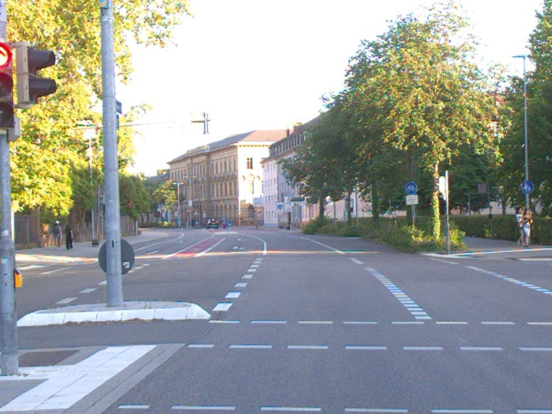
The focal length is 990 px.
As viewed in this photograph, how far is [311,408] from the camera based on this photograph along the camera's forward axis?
8.10m

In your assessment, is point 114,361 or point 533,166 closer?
point 114,361

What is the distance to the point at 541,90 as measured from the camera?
47.1 metres

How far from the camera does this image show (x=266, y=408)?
805 centimetres

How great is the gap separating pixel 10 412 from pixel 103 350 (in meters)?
3.73

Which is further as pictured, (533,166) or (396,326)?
(533,166)

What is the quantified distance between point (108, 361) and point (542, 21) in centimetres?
4790

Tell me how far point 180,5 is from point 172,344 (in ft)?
106

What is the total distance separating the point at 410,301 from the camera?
60.9ft

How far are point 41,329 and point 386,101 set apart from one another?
32.1m

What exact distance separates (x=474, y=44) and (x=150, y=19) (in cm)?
1445

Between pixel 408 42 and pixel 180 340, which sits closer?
pixel 180 340

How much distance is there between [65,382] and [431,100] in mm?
33814

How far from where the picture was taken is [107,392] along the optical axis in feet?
29.0

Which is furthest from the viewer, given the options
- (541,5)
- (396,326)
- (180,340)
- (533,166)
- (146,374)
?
(541,5)

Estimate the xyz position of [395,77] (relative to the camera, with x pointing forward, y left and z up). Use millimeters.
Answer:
(42937, -5195, 5360)

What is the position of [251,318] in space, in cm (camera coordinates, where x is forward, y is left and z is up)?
(1560, 38, -167)

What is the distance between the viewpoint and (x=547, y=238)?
45661 mm

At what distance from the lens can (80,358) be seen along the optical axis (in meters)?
11.2

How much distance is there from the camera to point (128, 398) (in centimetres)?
853

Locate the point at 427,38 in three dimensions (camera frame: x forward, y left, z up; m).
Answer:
(42.14, -6.46, 6.87)

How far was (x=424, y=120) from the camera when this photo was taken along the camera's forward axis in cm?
4301

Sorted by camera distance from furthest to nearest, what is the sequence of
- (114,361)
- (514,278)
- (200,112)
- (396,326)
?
(200,112) > (514,278) > (396,326) > (114,361)
